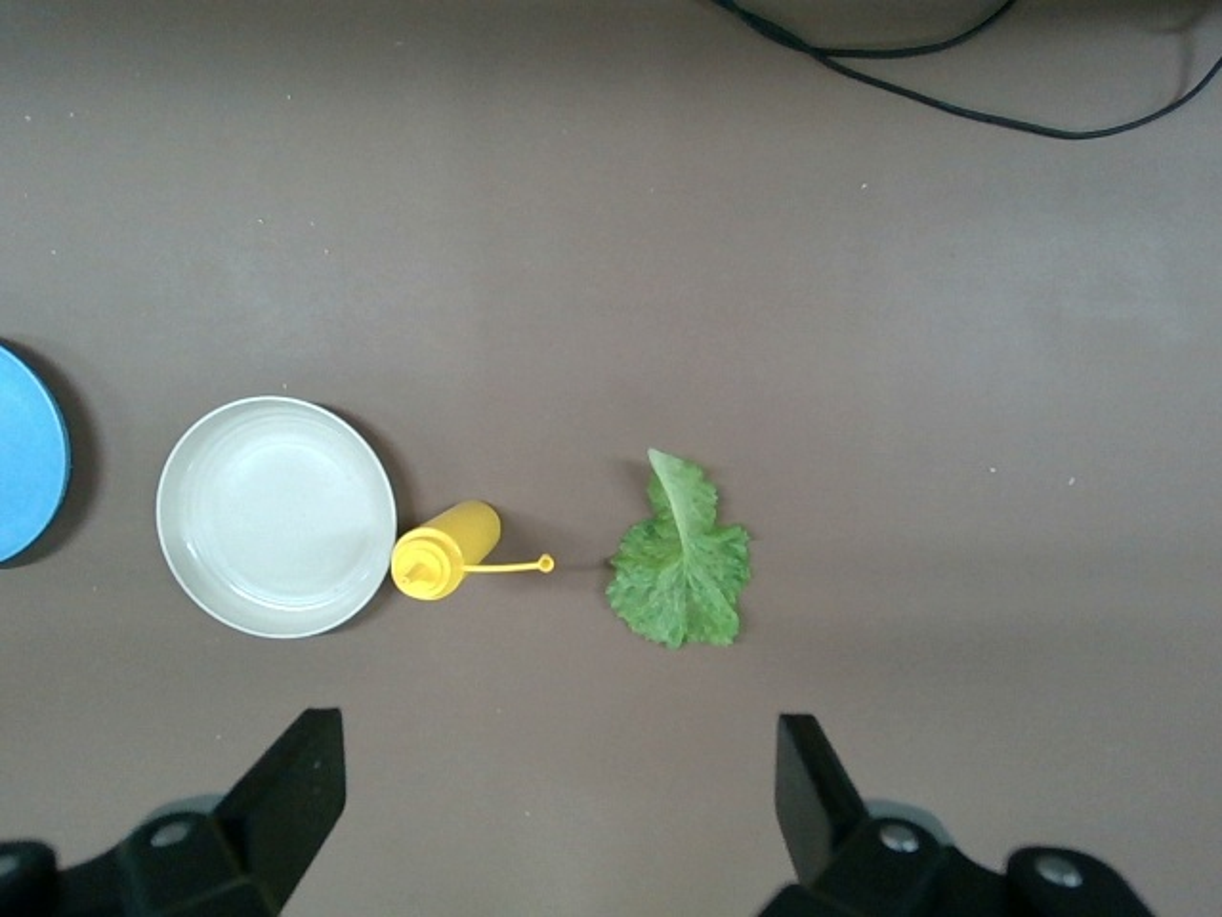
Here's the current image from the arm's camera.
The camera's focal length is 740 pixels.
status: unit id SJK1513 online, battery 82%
How long would a straight line from the beige plate at (277, 518) to the lettuce leaf at (682, 562) be in mm?
Answer:
Looks like 338 millimeters.
Would the beige plate at (277, 518) go between two walls 400 millimeters apart? (yes/no)
Answer:
Yes
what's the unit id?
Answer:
it's SJK1513
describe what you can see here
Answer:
a pale round plate sits next to a yellow squeeze bottle, with a green leaf off to the right. part of a blue round object shows at the left edge and a dark cable runs across the top right. two black gripper fingers reach in from the bottom.
As seen in the photo, which lies farther from the camera: the yellow squeeze bottle at (443, 554) or the blue plate at (23, 457)?
Answer:
The blue plate is deeper.
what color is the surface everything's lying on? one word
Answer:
brown
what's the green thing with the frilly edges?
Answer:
it's a leaf that looks like lettuce.
